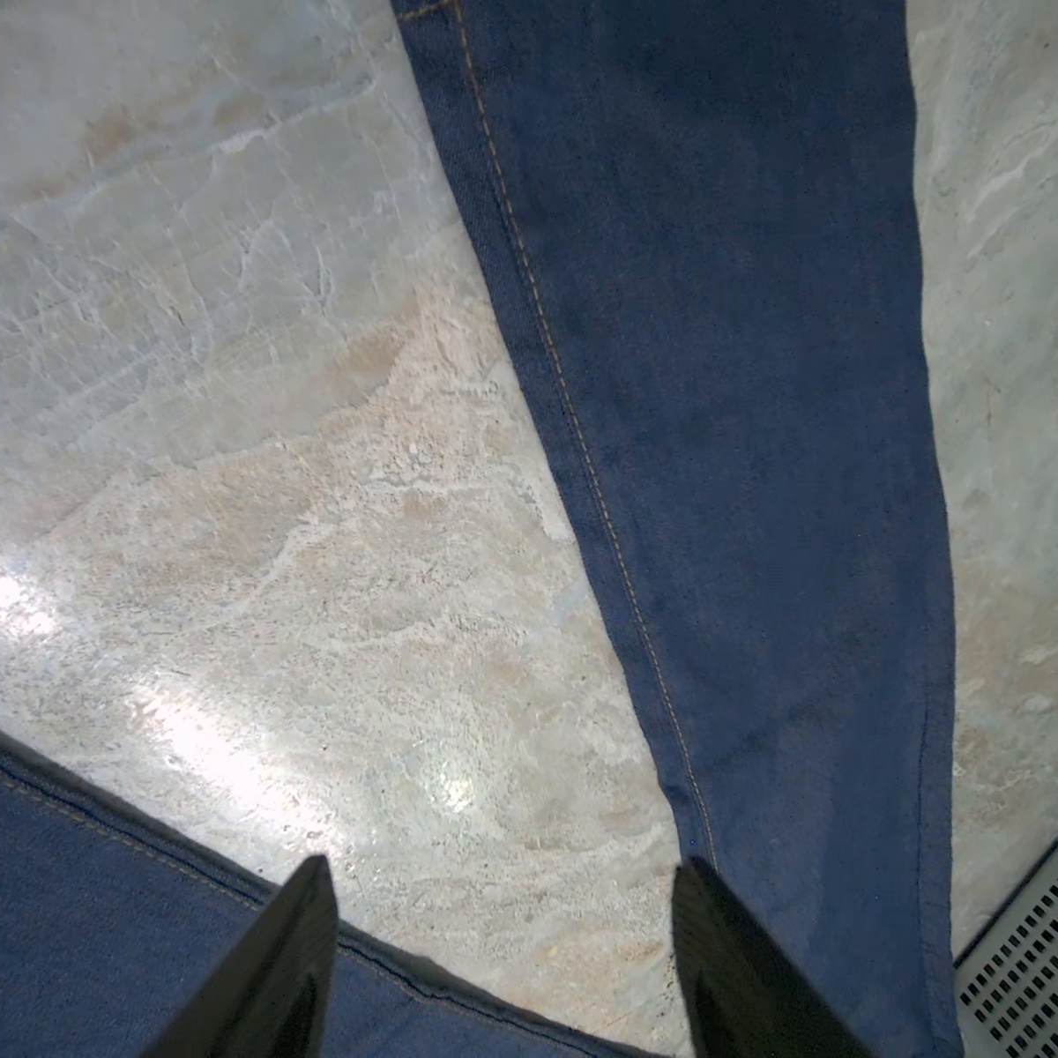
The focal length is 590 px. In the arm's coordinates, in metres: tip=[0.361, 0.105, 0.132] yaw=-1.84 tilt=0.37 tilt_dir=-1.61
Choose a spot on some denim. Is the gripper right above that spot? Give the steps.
Denim: pixel (676, 152)
Spot straight below the gripper: (377, 566)
Error right in the image: about 0.101 m
Error up in the image: about 0.117 m
Image right, in the arm's axes = (cos(yaw), sin(yaw)) = (cos(-1.84), sin(-1.84)) = (-0.266, -0.964)
Image up, in the arm's axes = (-sin(yaw), cos(yaw)) = (0.964, -0.266)
Move = error right * image right + error up * image up = 0.101 * (-0.266, -0.964) + 0.117 * (0.964, -0.266) = (0.086, -0.128) m
Goal = tip + move = (0.361, 0.105) + (0.086, -0.128) = (0.447, -0.023) m
Distance to move = sqrt(0.086^2 + (-0.128)^2) = 0.154 m
Lined up (within 0.02 m)? 0.154 >= 0.02, so no
